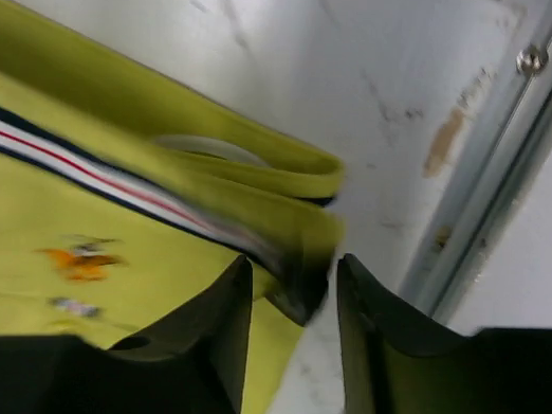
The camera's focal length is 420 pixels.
To bring the small orange emblem near column 80, row 257 toward the metal rail near column 529, row 107, should the gripper drag it rightward in the image?
A: no B: yes
B: yes
Suppose the small orange emblem near column 80, row 257 is dragged straight away from the metal rail near column 529, row 107. Which way does it move in the camera's view, right or left?
A: left B: right
A: left
Turn the image upside down: which of the small orange emblem near column 80, row 257 or the metal rail near column 529, row 107 would now appear lower?
A: the small orange emblem B: the metal rail
B: the metal rail
